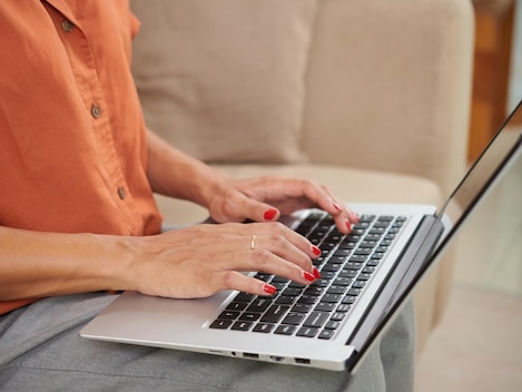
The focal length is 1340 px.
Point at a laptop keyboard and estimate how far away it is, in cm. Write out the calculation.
Location: (326, 290)
Edge pixels: (213, 327), (404, 218)
Span in the image = sqrt((404 - 213)**2 + (327 - 218)**2) = 220 px
Real span ~ 18.8 cm
Distance = focal length * real span / span in the image = 1340 * 18.8 / 220 = 114.5 cm
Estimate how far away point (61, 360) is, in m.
1.126
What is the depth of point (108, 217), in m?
1.218
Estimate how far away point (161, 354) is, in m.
1.118
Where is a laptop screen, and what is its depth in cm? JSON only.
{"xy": [473, 187], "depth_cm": 114.5}
